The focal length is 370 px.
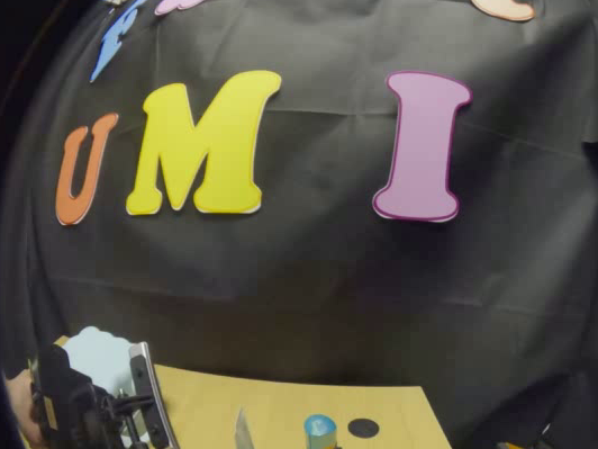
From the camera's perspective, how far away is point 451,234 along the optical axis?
625 mm

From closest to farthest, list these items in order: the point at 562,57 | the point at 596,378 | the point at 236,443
the point at 236,443 < the point at 596,378 < the point at 562,57

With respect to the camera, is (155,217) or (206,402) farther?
(155,217)

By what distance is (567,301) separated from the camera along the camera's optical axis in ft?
2.020

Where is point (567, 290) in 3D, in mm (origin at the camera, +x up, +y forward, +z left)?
(-148, 612, -584)

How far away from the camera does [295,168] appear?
660 millimetres

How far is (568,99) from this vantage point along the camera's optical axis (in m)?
0.639

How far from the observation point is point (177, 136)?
0.732 metres

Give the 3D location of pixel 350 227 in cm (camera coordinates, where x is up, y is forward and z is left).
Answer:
(-0.7, 63.8, -9.1)

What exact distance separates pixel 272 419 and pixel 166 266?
1.314 feet

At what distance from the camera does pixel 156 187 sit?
2.423ft

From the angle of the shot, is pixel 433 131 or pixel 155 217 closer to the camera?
pixel 433 131

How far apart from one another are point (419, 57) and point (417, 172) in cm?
29.5

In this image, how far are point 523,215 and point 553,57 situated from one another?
492mm

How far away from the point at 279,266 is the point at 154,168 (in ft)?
1.254

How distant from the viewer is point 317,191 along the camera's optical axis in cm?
64.7

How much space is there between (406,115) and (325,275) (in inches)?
14.54

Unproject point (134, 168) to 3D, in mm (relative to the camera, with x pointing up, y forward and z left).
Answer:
(159, 745, 384)

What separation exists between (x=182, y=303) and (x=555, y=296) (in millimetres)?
804

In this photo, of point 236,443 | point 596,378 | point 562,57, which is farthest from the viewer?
point 562,57

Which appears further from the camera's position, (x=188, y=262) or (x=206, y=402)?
(x=188, y=262)

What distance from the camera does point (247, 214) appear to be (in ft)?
2.225

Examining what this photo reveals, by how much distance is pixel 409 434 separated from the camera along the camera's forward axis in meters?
0.457
